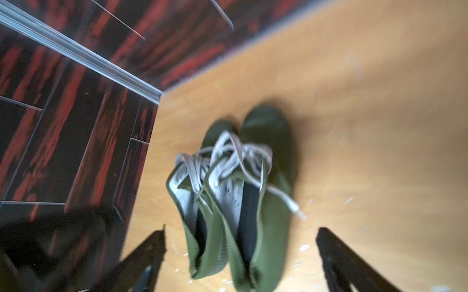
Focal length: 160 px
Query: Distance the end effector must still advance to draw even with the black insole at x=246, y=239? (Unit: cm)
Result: 8.1 cm
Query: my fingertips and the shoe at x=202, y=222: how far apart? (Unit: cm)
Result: 19.6 cm
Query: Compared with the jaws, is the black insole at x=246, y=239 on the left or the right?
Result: Right
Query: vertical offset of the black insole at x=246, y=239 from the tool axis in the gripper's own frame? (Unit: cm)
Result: Down 11.7 cm
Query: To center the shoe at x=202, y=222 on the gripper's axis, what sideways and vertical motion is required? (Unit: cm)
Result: Left 5.6 cm / down 14.0 cm
